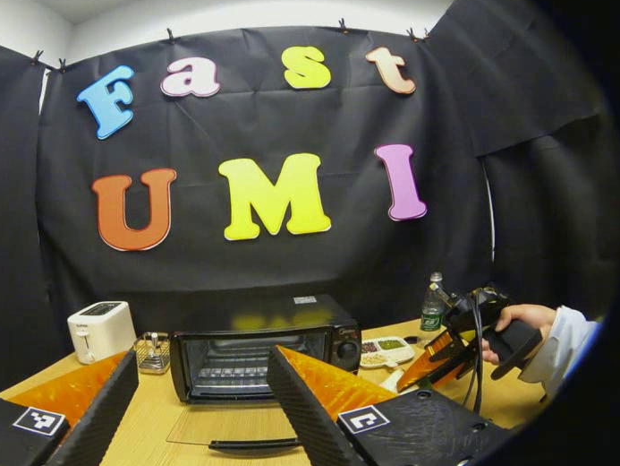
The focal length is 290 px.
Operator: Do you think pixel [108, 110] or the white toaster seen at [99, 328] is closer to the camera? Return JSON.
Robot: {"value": "white toaster seen at [99, 328]"}
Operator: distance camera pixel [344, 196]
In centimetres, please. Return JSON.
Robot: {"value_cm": 93.1}
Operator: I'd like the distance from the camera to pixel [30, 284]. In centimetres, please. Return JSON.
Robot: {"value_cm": 58.7}
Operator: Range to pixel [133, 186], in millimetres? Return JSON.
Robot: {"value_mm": 801}
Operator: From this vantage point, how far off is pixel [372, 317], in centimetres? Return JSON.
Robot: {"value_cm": 92.7}
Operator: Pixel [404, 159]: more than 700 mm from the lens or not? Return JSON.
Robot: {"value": true}
